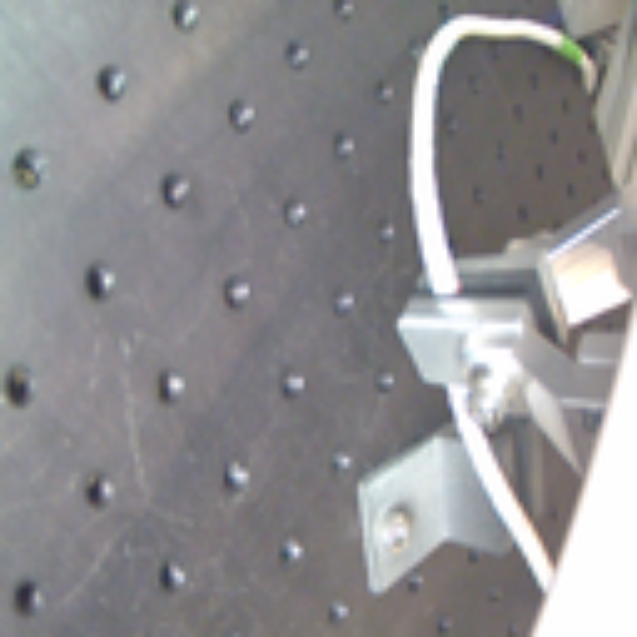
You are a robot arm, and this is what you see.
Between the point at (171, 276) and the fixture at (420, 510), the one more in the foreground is the point at (171, 276).
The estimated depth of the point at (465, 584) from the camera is 18.8 cm.
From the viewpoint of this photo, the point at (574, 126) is 25.6 cm away.
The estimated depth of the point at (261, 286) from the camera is 13.5 cm.
